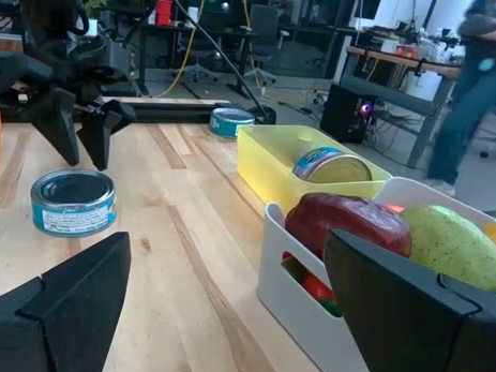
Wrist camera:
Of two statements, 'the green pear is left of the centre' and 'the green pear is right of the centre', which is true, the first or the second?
the second
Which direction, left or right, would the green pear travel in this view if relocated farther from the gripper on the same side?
right
